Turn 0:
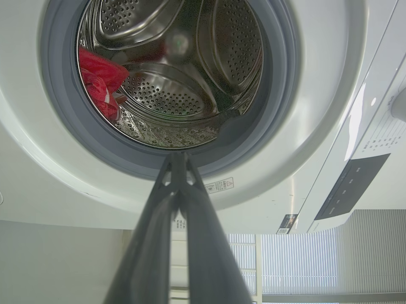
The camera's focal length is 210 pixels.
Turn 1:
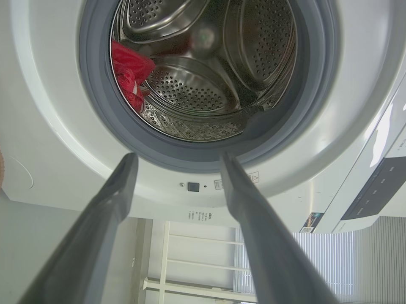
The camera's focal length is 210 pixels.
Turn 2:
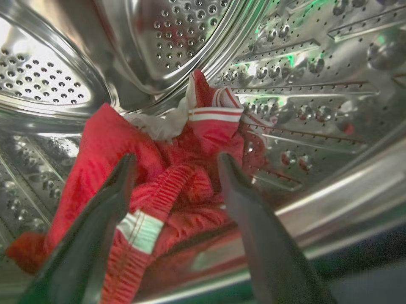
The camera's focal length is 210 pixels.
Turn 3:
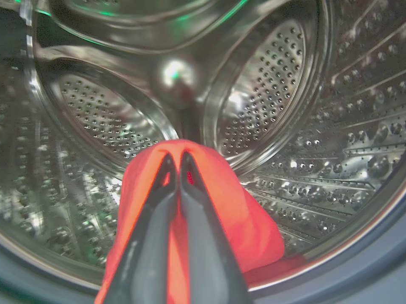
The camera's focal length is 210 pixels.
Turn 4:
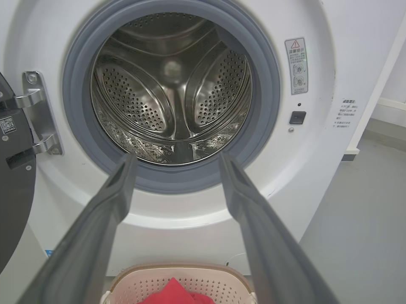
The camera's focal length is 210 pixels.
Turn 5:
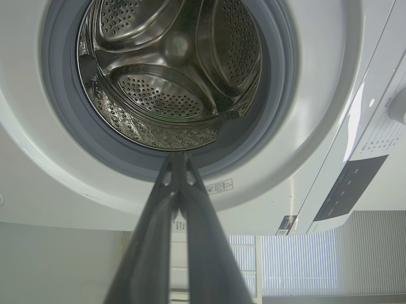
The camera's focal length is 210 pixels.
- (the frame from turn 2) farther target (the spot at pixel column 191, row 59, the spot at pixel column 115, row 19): The spot at pixel column 191, row 59
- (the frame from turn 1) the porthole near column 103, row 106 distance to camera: 31.2 cm
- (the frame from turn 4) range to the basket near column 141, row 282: 46.1 cm
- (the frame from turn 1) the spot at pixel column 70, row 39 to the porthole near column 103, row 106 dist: 10.1 cm
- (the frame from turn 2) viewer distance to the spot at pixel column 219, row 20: 30.0 cm
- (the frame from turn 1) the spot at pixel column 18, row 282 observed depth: 52.0 cm
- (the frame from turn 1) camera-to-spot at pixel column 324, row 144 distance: 33.6 cm
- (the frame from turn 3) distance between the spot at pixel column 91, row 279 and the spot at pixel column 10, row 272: 7.6 cm
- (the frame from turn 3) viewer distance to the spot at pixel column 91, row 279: 19.9 cm
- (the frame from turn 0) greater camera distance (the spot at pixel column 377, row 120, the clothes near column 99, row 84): The clothes near column 99, row 84
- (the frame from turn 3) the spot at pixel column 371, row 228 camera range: 17.9 cm
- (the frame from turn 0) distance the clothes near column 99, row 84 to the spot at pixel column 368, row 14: 39.7 cm
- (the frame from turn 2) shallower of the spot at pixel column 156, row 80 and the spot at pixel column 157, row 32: The spot at pixel column 157, row 32
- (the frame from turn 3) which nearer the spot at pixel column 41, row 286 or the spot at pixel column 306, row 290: The spot at pixel column 41, row 286
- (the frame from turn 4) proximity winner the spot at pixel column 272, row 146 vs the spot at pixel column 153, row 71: The spot at pixel column 272, row 146
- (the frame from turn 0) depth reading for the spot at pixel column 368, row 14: 22.8 cm
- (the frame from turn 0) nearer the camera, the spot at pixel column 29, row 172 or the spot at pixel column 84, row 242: The spot at pixel column 29, row 172
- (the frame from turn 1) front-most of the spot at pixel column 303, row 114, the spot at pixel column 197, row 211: The spot at pixel column 303, row 114
